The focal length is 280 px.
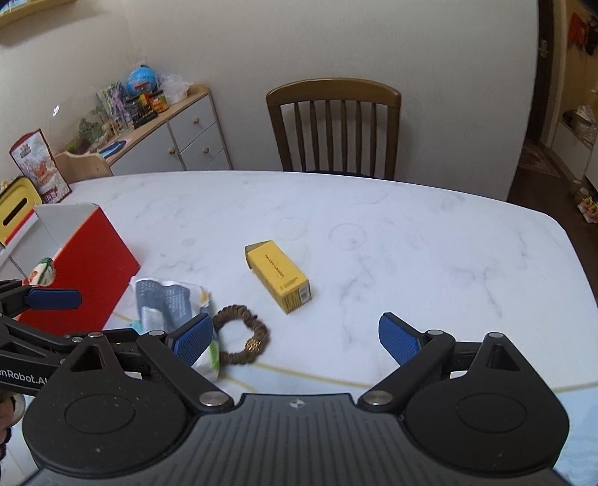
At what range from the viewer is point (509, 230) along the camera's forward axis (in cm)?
29.2

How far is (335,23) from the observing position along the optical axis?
0.700 meters

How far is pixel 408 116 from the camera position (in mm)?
883

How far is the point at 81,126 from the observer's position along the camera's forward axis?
0.670 metres

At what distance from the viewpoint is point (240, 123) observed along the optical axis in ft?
3.555

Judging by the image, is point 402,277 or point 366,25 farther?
point 366,25

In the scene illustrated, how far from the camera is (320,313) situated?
261 mm

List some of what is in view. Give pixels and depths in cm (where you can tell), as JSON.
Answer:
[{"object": "yellow carton", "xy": [279, 277], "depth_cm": 25.8}, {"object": "red-sided box", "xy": [88, 269], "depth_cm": 25.5}, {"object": "brown beaded bracelet", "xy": [241, 337]}, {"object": "wooden chair", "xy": [335, 127], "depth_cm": 92.7}, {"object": "low cabinet", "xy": [176, 138], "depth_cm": 85.8}]

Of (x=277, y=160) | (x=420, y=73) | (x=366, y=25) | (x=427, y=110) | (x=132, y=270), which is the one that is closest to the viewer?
(x=132, y=270)

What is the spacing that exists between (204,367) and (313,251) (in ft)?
0.572

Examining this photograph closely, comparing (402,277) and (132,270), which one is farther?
(132,270)

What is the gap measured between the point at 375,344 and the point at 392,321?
0.424ft

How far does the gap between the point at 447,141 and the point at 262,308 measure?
38.93 inches

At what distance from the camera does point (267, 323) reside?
0.858 feet

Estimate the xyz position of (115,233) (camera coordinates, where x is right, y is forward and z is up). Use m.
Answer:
(-0.223, 0.292, 0.019)

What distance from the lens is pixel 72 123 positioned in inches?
25.10

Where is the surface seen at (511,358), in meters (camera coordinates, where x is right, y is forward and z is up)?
(0.068, 0.064, -0.034)

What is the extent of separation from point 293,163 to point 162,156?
49.5cm
